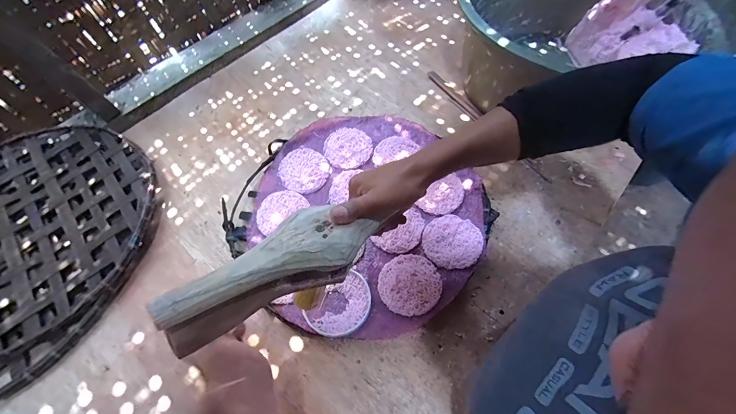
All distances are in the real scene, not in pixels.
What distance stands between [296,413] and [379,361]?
0.363 feet

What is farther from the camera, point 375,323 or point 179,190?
point 179,190

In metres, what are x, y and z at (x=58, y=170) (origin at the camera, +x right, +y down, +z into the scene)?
(-0.500, -0.058, 0.520)

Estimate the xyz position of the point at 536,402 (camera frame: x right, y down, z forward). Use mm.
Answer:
(132, 153, 252)

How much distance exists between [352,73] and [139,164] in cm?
41.5

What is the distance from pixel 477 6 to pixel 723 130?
51.7 cm

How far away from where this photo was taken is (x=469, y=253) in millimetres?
435

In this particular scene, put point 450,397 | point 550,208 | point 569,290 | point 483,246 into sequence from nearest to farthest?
point 569,290 < point 450,397 < point 483,246 < point 550,208

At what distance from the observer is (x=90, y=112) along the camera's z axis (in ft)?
2.014

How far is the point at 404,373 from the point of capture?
0.390m

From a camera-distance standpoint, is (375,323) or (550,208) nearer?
(375,323)

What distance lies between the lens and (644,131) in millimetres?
261

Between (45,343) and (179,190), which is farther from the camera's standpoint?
(179,190)

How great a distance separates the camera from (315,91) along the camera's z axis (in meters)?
0.623

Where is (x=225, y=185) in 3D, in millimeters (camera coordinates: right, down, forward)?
(-235, -35, 530)

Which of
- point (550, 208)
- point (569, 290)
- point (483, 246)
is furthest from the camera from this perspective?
point (550, 208)

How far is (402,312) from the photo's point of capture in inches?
15.93

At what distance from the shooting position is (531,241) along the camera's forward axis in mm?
467

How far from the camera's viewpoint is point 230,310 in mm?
254

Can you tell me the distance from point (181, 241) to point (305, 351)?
0.831 ft

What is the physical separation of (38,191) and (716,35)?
1052 millimetres

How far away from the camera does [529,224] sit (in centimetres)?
47.9

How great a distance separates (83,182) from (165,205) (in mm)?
136
